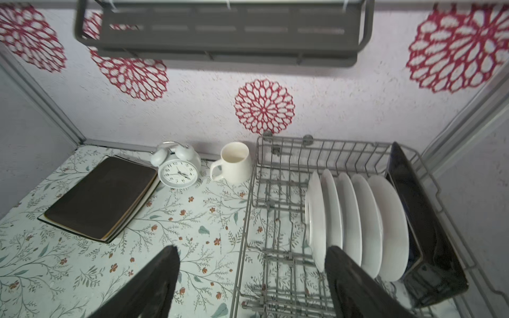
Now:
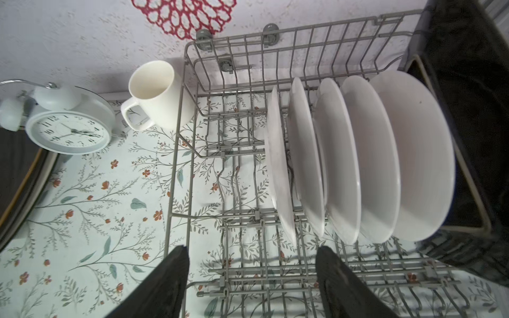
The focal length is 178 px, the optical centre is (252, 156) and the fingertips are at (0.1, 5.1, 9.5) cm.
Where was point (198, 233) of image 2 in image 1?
[245, 261]
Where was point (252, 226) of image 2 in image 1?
[286, 262]
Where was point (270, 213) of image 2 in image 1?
[299, 257]
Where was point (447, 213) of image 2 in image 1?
[407, 260]
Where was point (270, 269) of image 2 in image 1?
[297, 300]
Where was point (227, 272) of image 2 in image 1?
[265, 296]
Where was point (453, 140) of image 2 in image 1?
[406, 215]
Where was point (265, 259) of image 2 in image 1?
[294, 292]
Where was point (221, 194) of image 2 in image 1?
[264, 235]
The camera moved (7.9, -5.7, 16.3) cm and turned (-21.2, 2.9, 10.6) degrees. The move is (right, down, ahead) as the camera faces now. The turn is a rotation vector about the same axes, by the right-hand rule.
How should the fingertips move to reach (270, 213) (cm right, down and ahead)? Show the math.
In image 1: (299, 257)
Lens distortion: small, but non-square pixels can throw off triangulation
Depth by eye ≈ 29.3 cm
Right of the camera ≈ 2.9 cm
Down from the camera ≈ 8.9 cm
Offset = (right, down, depth) - fingertips = (2.9, 8.9, 29.3) - (0.1, 5.1, 9.5) = (2.8, 3.8, 19.8) cm
Between the fingers? no
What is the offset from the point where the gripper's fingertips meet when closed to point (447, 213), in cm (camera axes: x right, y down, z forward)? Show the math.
In image 1: (407, 260)
Lens distortion: small, but non-square pixels can throw off triangulation
Depth by eye ≈ 13.6 cm
Right of the camera ≈ 14.9 cm
Down from the camera ≈ 4.1 cm
Offset = (right, down, depth) - fingertips = (14.9, 4.1, 13.6) - (0.1, 5.1, 9.5) = (14.8, -1.0, 4.1) cm
Between the fingers? no
